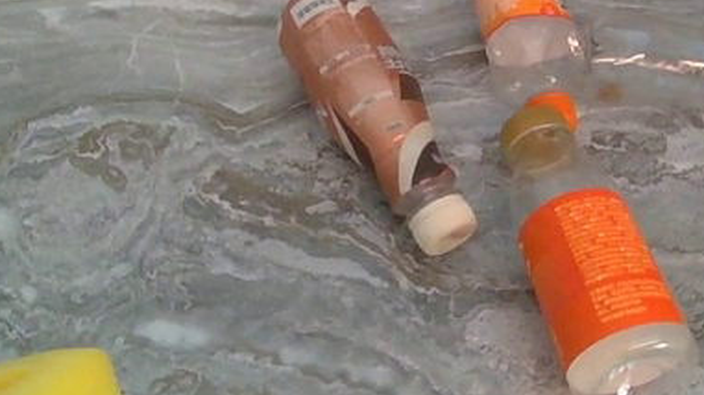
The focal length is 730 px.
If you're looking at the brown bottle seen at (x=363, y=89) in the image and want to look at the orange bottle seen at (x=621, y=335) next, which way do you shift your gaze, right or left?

Right

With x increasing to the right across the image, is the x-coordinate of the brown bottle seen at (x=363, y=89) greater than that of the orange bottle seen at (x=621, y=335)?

No

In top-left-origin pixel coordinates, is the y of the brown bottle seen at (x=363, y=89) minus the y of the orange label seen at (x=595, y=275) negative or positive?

Negative

